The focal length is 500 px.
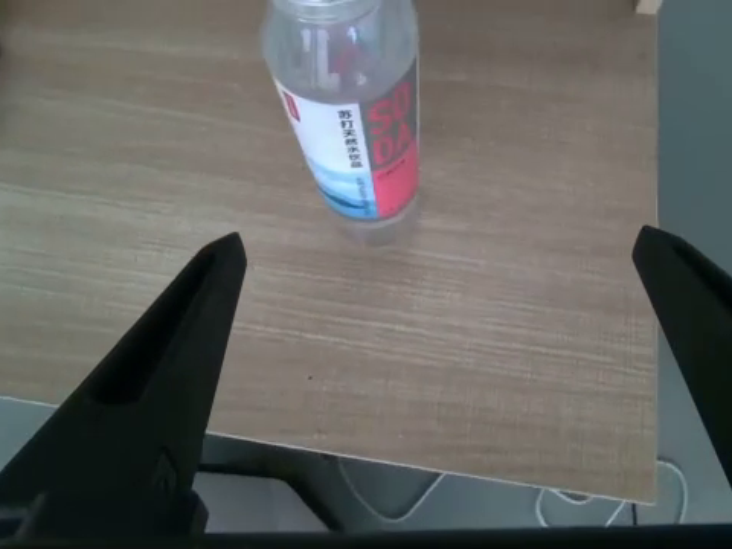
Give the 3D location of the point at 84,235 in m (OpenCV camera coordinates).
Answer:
(-0.198, -0.028, 0.364)

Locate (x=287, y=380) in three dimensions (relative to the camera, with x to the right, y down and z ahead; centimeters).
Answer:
(-4.9, 6.7, 32.1)

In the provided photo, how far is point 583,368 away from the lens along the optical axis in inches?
12.45

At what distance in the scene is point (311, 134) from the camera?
8.63 inches

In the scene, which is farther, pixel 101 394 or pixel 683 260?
pixel 683 260

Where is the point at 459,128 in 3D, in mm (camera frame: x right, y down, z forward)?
(73, -112, 378)

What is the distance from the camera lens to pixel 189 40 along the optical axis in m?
0.43

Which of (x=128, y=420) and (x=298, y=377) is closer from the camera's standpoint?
(x=128, y=420)

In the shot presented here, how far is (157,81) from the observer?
16.20 inches

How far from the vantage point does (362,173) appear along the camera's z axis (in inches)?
9.50

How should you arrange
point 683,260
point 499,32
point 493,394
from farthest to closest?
point 499,32, point 493,394, point 683,260

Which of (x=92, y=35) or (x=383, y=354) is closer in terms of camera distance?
(x=383, y=354)

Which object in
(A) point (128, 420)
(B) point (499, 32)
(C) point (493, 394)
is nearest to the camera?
(A) point (128, 420)

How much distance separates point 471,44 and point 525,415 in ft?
0.97

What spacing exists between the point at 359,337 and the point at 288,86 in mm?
176

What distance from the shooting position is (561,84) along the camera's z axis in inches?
15.24

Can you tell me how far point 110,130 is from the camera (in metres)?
0.40

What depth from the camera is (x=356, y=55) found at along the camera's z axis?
17.9 centimetres

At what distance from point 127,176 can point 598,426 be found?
372 millimetres

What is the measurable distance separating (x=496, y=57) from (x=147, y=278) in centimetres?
31.8

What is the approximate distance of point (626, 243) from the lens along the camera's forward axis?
1.115 ft

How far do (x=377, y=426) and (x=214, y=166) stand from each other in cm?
22.2

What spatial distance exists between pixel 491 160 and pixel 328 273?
148 mm
